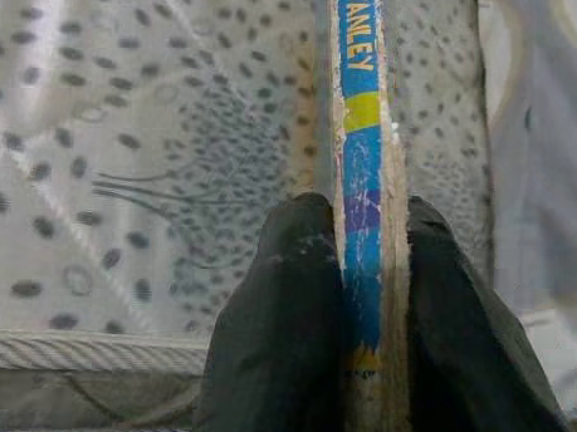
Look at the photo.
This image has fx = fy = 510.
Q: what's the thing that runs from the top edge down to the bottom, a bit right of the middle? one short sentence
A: it looks like a thin, worn book seen from its spine.
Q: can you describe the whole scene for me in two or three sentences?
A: two dark gripper fingers are on either side of a thin, worn book with a mostly blue spine. below it is a pale fabric surface with a pattern of dark spots and a striped edge. there's some lighter, greyish material over on the right.
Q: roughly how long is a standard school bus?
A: up to about 12 meters (40 feet)
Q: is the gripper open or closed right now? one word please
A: closed
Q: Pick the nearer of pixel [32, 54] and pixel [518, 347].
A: pixel [518, 347]
